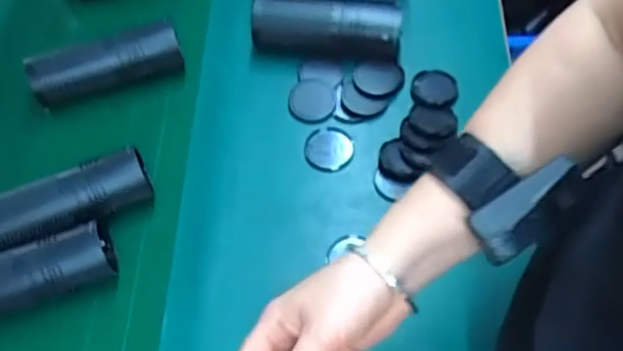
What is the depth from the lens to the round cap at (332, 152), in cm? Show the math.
Edges: (303, 150), (354, 150)
Actual size across the view: about 5.1 cm
Size in pixels = 354 - 303 = 51 px
Focal length: about 600 px
Depth = focal length * actual size / size in pixels = 600 * 5.1 / 51 = 60.0 cm
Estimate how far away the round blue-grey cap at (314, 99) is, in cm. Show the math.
Edges: (287, 101), (335, 101)
Actual size across the view: about 5.1 cm
Size in pixels = 335 - 287 = 48 px
Depth = focal length * actual size / size in pixels = 600 * 5.1 / 48 = 63.8 cm
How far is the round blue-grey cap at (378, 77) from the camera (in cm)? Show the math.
Edges: (352, 80), (404, 80)
Actual size across the view: about 5.5 cm
Size in pixels = 404 - 352 = 52 px
Depth = focal length * actual size / size in pixels = 600 * 5.5 / 52 = 63.5 cm
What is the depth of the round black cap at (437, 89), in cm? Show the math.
Edges: (410, 90), (458, 90)
Actual size across the view: about 5.1 cm
Size in pixels = 458 - 410 = 48 px
Depth = focal length * actual size / size in pixels = 600 * 5.1 / 48 = 63.8 cm
